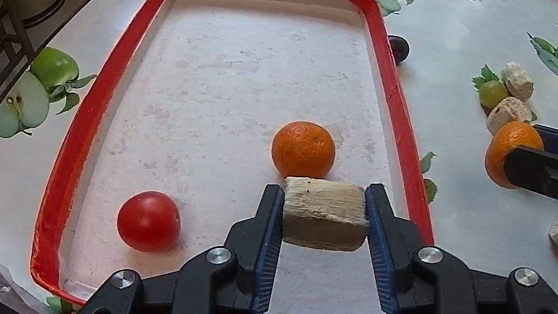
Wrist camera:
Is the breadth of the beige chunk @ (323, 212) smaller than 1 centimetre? no
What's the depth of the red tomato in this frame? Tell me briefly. Roughly 13 centimetres from the viewpoint.
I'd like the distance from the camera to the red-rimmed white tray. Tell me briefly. Roughly 25 centimetres.
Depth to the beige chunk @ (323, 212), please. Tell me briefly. Somewhere near 11 centimetres.
